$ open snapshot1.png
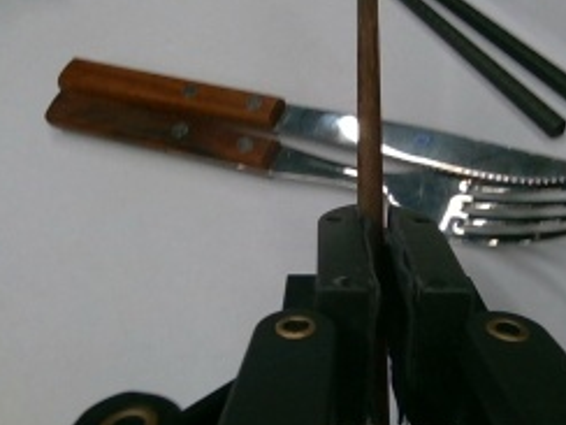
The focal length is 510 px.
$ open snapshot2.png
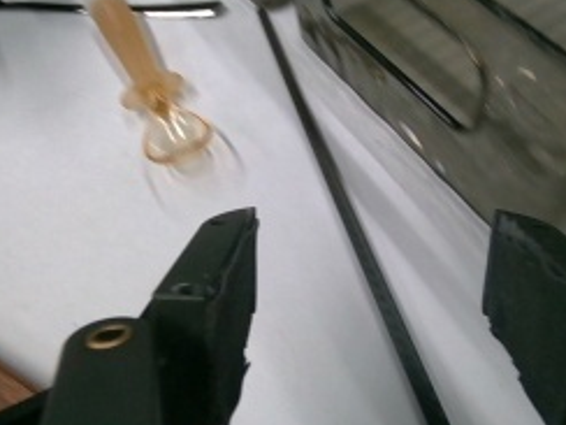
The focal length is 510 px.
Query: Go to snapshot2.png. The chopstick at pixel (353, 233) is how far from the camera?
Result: The chopstick at pixel (353, 233) sits about 17.3 centimetres away.
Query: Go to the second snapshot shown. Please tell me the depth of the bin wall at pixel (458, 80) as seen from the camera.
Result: I'd estimate 19.1 centimetres.
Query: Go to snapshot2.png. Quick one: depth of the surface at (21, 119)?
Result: 23.6 centimetres.
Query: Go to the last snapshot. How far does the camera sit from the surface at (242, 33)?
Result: I'd say 24.3 centimetres.
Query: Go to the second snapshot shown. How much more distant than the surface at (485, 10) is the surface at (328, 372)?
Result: Roughly 3.8 centimetres farther from the camera.
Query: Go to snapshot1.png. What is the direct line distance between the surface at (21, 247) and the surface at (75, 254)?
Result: 2.2 centimetres or so.
